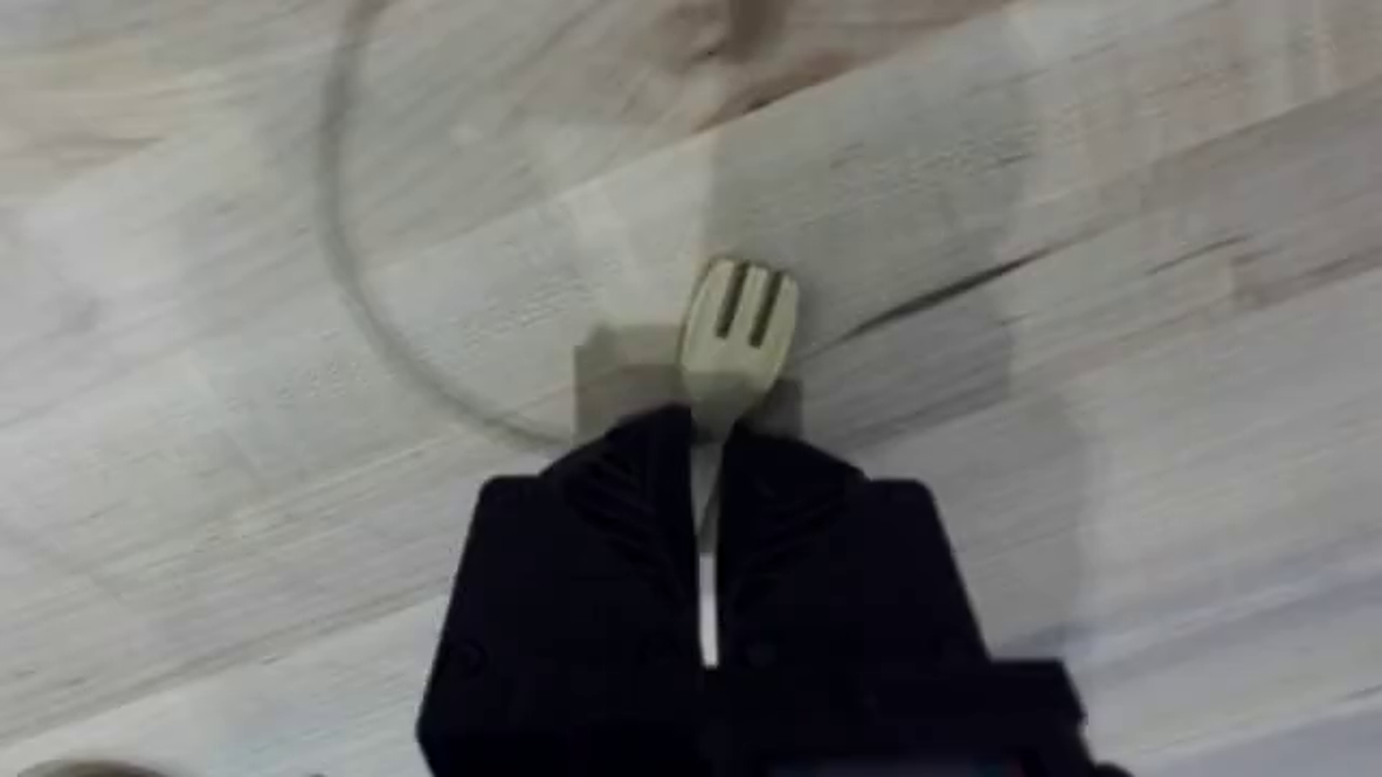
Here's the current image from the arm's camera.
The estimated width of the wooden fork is 2.7 cm.
